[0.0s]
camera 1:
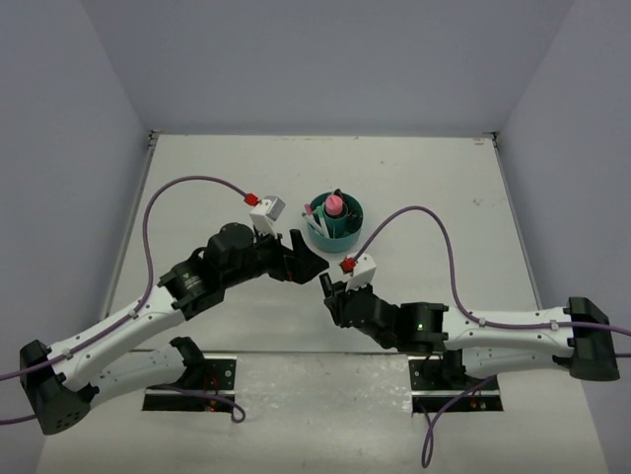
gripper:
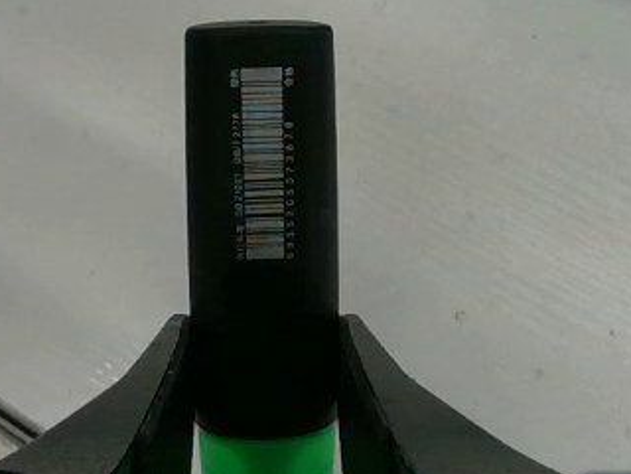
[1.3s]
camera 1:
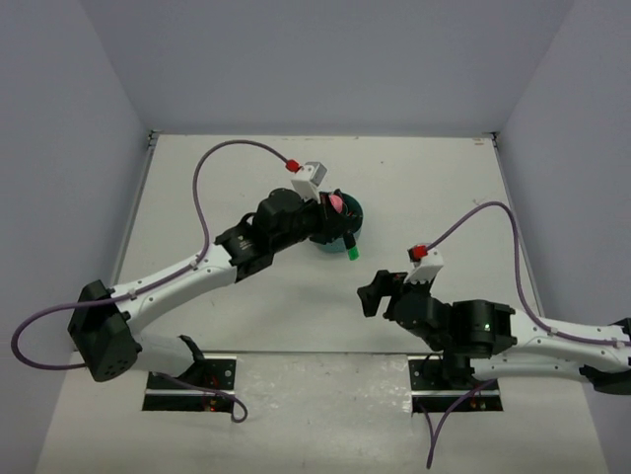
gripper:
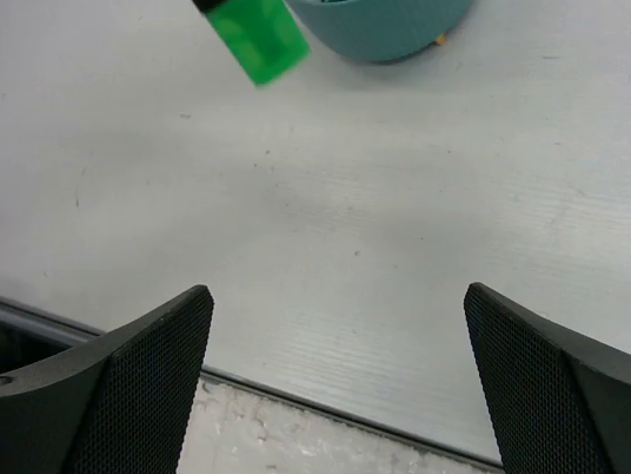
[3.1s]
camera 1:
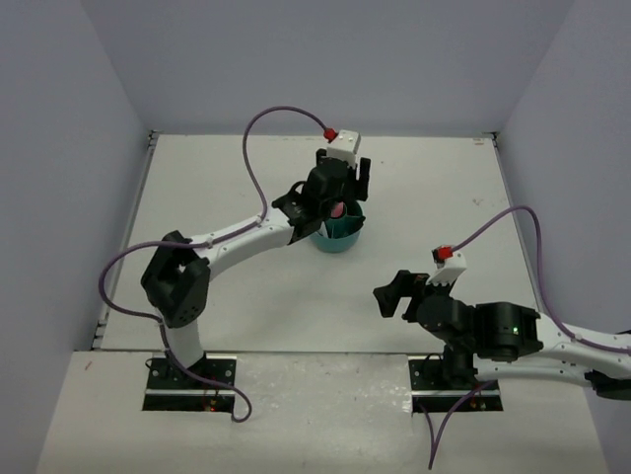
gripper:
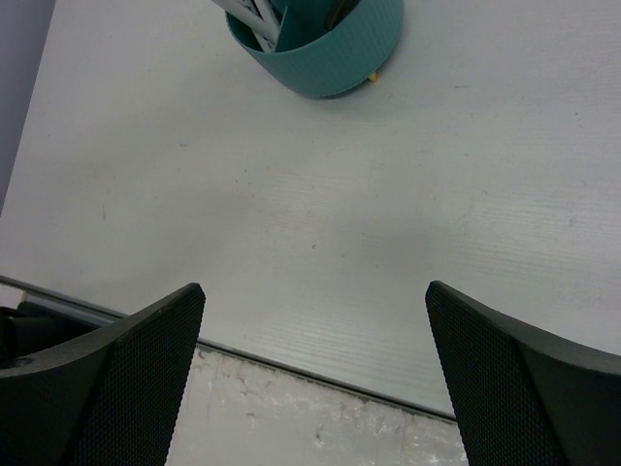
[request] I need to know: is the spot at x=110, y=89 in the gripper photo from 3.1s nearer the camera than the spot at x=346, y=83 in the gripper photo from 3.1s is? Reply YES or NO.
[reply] NO
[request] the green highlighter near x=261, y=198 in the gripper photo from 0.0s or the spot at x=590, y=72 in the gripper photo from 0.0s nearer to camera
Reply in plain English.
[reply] Of the green highlighter near x=261, y=198 in the gripper photo from 0.0s and the spot at x=590, y=72 in the gripper photo from 0.0s, the lower depth value goes to the green highlighter near x=261, y=198 in the gripper photo from 0.0s.
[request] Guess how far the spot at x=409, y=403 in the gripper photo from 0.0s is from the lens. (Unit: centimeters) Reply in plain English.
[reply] The camera's distance to the spot at x=409, y=403 in the gripper photo from 0.0s comes out to 10.1 centimetres.
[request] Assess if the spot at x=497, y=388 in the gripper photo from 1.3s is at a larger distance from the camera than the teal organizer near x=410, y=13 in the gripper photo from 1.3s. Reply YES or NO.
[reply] NO
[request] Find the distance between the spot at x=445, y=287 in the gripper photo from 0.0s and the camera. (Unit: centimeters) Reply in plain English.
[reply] The estimated depth of the spot at x=445, y=287 in the gripper photo from 0.0s from the camera is 28.0 centimetres.
